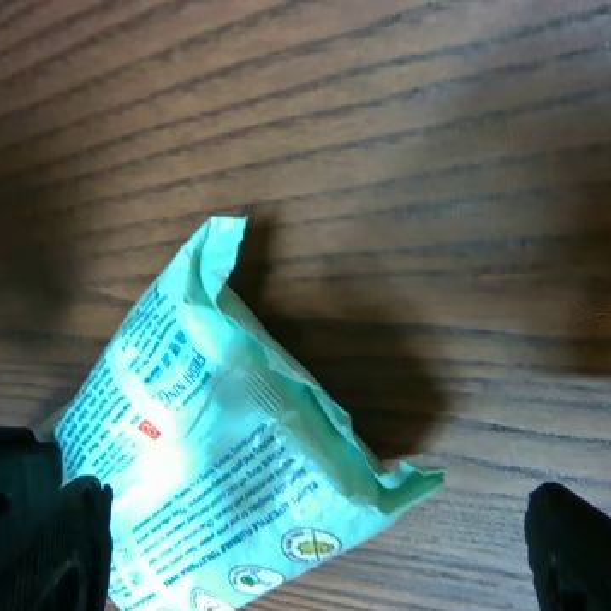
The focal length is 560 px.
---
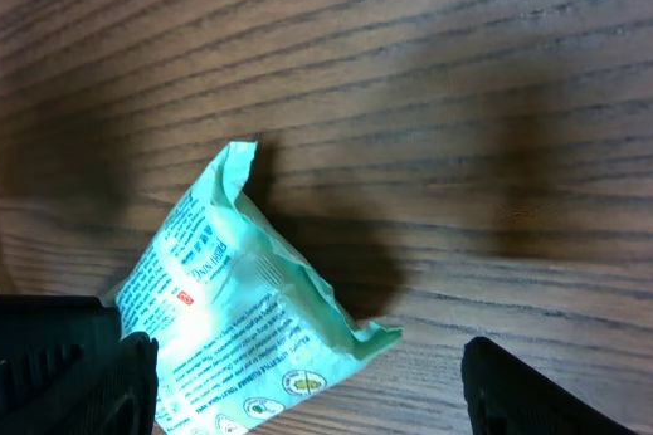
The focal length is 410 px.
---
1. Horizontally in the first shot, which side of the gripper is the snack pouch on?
Left
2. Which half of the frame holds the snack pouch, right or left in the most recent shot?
Left
